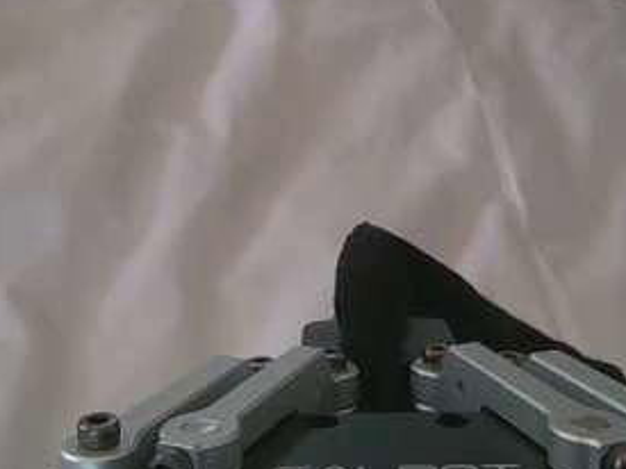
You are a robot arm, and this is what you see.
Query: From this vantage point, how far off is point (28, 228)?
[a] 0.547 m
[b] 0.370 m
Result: b
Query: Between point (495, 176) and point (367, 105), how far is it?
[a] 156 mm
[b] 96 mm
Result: b
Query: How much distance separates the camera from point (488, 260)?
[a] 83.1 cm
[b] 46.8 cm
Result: b
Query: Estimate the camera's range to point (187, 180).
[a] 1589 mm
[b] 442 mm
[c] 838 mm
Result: b
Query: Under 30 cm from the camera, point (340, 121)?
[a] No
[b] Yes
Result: a
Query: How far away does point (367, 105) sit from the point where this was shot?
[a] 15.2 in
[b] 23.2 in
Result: b
